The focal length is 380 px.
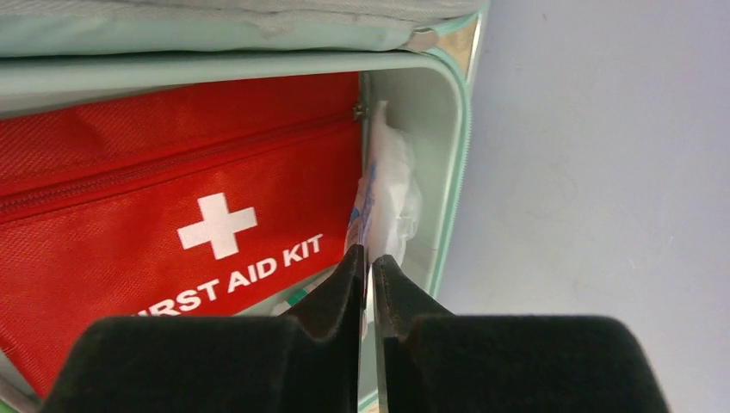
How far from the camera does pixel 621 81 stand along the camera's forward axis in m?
0.248

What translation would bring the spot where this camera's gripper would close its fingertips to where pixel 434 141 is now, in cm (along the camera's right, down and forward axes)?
(3.3, -5.1, 4.0)

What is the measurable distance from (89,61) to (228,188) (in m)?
0.092

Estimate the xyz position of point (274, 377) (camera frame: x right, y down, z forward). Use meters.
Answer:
(-0.009, 0.015, 0.033)

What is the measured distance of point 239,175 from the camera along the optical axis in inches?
6.94

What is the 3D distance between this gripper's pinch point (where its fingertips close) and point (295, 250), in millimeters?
84

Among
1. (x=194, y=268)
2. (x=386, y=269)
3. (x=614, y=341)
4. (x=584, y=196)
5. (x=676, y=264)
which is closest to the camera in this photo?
(x=614, y=341)

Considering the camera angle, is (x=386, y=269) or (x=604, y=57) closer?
(x=386, y=269)

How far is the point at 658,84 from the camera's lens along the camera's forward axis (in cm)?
23.2

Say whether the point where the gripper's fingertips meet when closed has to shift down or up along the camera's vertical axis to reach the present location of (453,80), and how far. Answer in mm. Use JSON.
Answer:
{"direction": "up", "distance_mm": 73}

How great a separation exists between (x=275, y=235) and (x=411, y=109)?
9.9cm

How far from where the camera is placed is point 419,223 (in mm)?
217

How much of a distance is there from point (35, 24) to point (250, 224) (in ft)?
0.414

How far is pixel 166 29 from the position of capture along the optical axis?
0.290 ft

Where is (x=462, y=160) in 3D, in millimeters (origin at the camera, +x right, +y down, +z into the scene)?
(45, -26, 188)

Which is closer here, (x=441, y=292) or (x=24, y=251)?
(x=24, y=251)

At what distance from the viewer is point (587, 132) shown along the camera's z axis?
275 millimetres

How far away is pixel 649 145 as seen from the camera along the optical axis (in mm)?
246

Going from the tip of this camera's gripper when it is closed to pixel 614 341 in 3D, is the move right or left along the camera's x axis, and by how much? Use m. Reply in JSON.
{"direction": "right", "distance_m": 0.023}

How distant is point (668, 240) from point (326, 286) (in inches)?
10.46

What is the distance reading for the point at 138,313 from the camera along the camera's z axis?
17.6 centimetres

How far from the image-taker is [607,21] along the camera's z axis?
244 mm

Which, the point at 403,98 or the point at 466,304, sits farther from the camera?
the point at 466,304

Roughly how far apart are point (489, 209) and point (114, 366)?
0.364 m

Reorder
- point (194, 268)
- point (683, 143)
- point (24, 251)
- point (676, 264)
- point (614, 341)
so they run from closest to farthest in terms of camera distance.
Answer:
1. point (614, 341)
2. point (24, 251)
3. point (194, 268)
4. point (683, 143)
5. point (676, 264)

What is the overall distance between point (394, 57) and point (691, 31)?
198 mm

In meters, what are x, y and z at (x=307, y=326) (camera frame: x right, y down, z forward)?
(-0.012, 0.022, 0.072)
